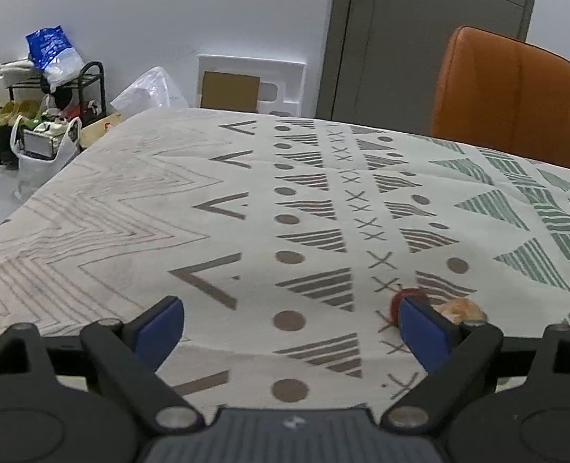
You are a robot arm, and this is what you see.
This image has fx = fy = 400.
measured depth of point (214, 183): 342 millimetres
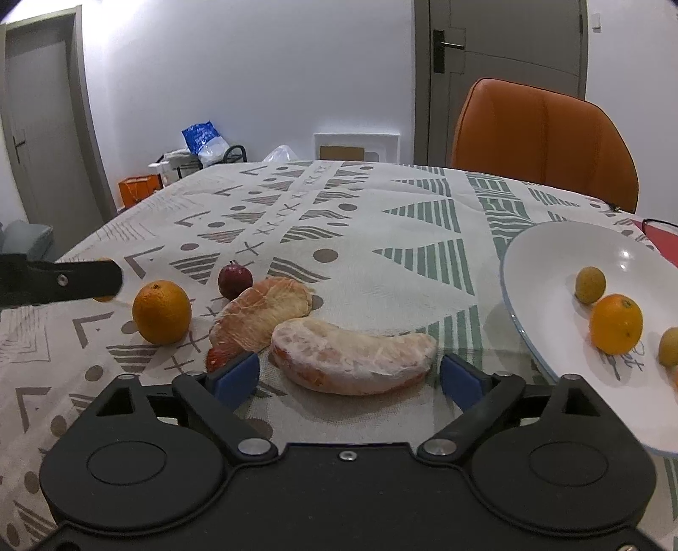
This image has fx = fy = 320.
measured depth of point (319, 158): 1640 millimetres
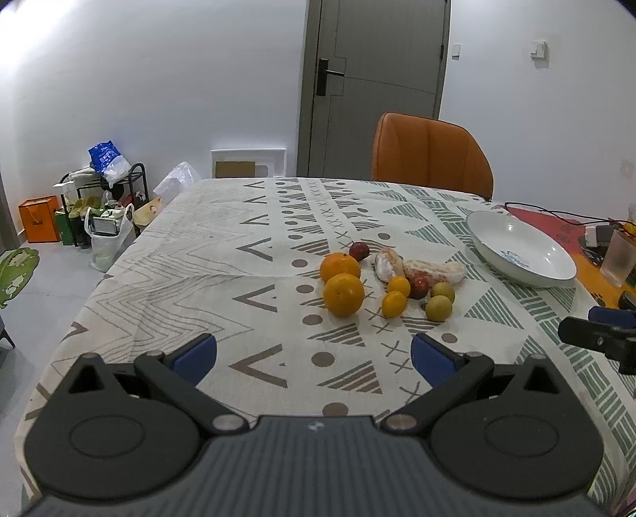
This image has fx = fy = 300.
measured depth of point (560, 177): 807 millimetres
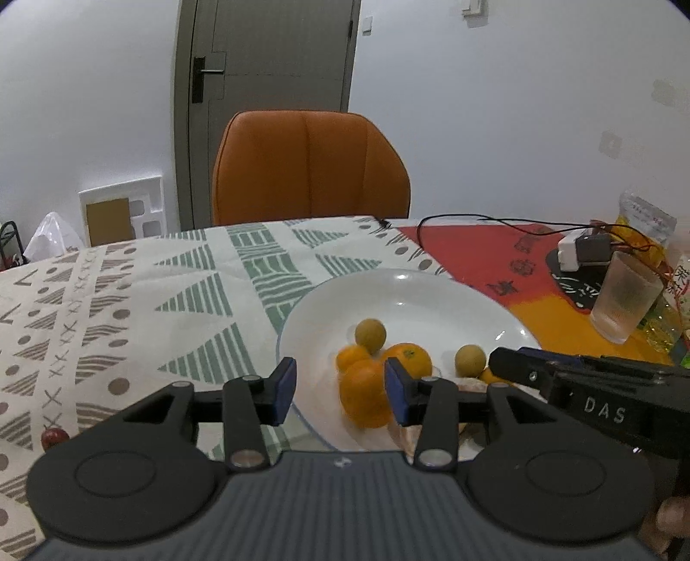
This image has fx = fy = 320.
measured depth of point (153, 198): 1347 millimetres
